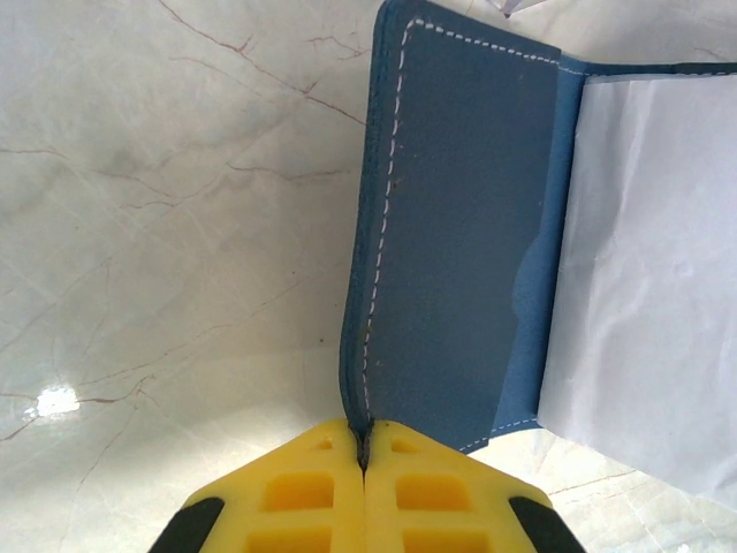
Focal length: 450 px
From where the picture was taken, the card holder @ <461, 230> is about 4.2 in away.
Measured from the camera, the spot at pixel <655, 334> is 4.1 in away.
Depth-wise, of the spot at pixel <165, 33> and the spot at pixel <553, 129>, the nearer is the spot at pixel <165, 33>.
In the depth comparison of the spot at pixel <109, 83> and the spot at pixel <451, 263>, the closer one is the spot at pixel <109, 83>.
Seen from the camera, the spot at pixel <470, 84> lies at a depth of 3.9 in.
The image puts the spot at pixel <654, 126> at a depth of 3.8 in.
